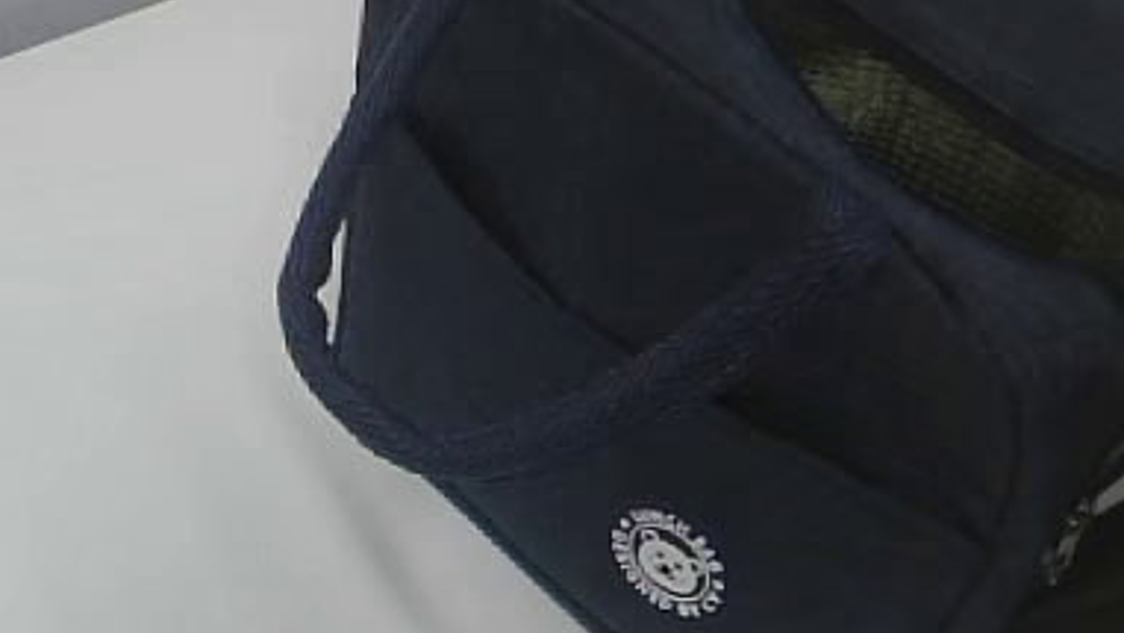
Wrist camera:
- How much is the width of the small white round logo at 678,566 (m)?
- 0.03 m
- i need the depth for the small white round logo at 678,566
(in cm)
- 38 cm
